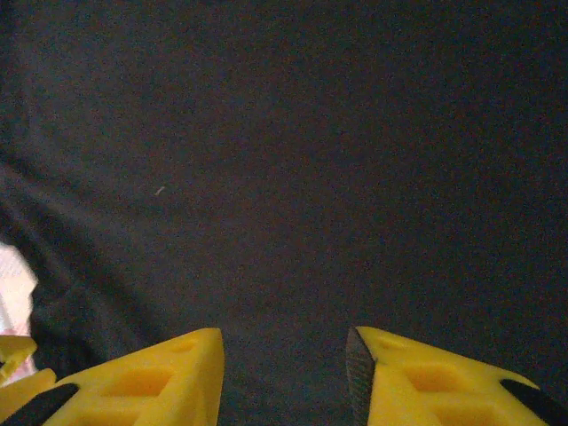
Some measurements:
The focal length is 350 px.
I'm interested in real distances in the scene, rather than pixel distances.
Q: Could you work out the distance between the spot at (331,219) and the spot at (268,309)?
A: ~3.1 inches.
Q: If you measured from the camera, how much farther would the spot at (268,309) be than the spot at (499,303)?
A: ~3.1 inches.
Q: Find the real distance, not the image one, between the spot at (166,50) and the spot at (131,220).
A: ~5.5 inches.
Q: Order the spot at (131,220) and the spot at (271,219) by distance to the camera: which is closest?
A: The spot at (271,219).
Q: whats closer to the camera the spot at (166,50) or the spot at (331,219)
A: The spot at (331,219).
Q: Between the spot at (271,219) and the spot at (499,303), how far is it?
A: ~4.6 inches.
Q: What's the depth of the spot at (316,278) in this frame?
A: ~7.5 inches.
